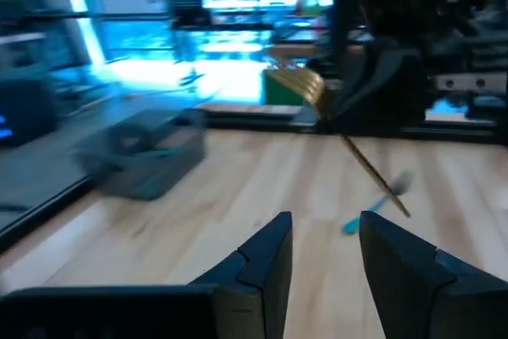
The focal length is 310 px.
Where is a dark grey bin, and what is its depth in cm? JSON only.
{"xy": [135, 165], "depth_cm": 43.7}
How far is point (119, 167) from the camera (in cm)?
44.3
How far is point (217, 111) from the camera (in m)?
0.775
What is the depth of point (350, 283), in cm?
32.6
